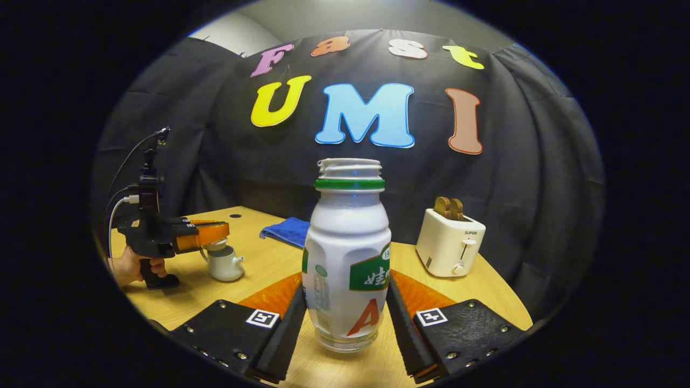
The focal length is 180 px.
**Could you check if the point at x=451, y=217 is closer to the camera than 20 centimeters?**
No

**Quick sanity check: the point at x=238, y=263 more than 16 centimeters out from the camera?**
Yes

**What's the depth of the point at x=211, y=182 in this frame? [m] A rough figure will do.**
The depth is 0.83 meters.

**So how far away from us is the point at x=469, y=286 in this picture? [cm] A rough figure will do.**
Roughly 29 centimeters from the viewpoint.

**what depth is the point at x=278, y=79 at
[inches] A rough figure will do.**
Maybe 25 inches.

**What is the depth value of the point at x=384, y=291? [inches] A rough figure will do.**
The depth is 4 inches.

